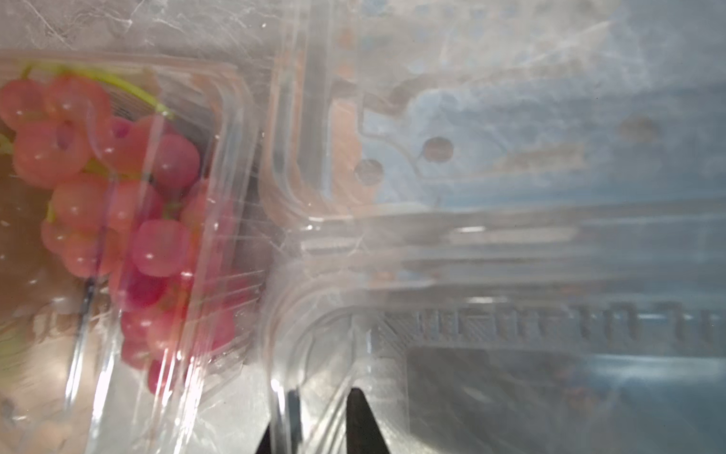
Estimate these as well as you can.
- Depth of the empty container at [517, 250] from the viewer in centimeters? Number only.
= 12.4
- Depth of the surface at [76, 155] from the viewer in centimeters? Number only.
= 9.6
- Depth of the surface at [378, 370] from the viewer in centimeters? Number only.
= 13.2
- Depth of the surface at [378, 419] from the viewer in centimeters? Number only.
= 13.2
